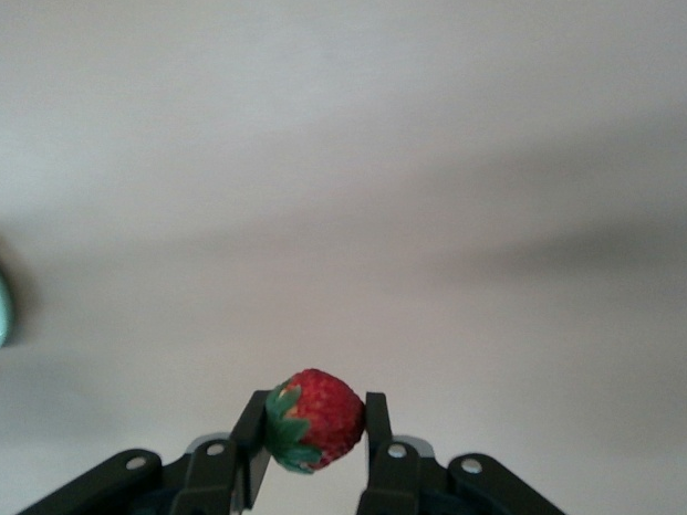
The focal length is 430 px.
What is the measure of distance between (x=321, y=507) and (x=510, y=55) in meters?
0.568

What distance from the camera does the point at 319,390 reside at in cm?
14.3

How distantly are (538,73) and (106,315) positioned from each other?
1.758 ft

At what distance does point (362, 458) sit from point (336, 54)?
445 mm

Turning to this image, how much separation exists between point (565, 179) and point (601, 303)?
0.123 metres

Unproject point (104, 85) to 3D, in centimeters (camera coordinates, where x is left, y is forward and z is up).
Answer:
(23.6, 42.3, 17.0)

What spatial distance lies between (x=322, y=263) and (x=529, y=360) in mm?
230

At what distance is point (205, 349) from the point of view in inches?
20.27

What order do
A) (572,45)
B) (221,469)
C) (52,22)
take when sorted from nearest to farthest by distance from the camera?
(221,469) → (572,45) → (52,22)

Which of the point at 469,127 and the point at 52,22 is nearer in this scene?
the point at 469,127

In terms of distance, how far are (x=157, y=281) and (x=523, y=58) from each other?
0.432m

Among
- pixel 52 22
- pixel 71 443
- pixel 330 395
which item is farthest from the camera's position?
pixel 71 443

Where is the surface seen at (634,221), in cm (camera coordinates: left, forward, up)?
(-24.8, 35.8, 3.1)

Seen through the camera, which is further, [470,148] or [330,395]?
[470,148]

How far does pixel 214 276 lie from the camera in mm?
474

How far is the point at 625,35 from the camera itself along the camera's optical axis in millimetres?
315

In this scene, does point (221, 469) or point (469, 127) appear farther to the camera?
point (469, 127)

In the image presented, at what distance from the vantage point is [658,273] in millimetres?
368

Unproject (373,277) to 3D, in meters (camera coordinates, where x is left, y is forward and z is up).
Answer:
(-0.030, 0.431, -0.021)

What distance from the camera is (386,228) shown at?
0.410m

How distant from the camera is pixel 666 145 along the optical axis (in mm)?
333

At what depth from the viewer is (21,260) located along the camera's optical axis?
1.740 feet

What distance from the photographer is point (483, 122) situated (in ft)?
1.174
